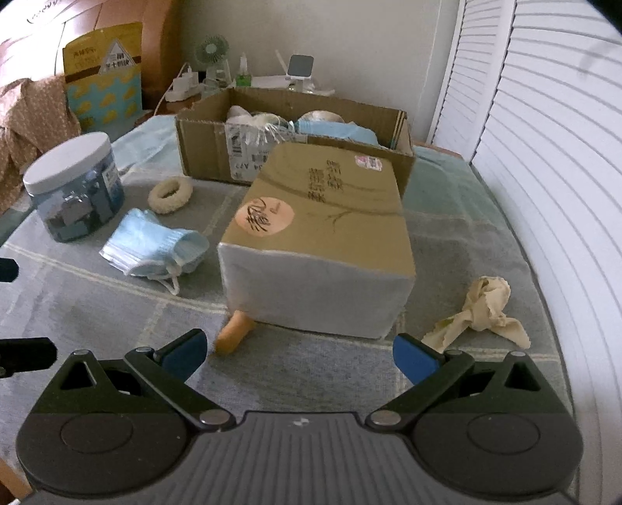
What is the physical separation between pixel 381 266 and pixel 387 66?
35.58 inches

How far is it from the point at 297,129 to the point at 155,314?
19.9 centimetres

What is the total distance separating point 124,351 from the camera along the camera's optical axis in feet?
0.479

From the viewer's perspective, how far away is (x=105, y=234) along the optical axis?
21.6cm

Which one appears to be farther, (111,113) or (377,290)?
(111,113)

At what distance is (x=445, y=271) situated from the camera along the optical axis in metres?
0.209

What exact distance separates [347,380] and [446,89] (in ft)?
2.930

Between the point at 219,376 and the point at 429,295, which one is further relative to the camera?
the point at 429,295

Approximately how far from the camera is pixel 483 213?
27.9cm

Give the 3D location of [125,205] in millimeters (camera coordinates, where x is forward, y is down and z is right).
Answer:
(246, -61, -176)

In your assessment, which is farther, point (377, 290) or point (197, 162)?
point (197, 162)

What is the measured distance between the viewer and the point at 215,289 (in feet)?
0.603

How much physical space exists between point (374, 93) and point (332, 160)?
0.811 meters

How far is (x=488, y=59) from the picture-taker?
1.275 feet

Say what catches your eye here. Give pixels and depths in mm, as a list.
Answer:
- tissue pack (323, 241): 135 mm

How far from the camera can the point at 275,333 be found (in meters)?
0.165

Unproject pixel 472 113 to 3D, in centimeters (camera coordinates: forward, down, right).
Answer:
(49.4, -33.9, 37.6)

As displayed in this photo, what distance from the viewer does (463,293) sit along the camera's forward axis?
0.637 ft
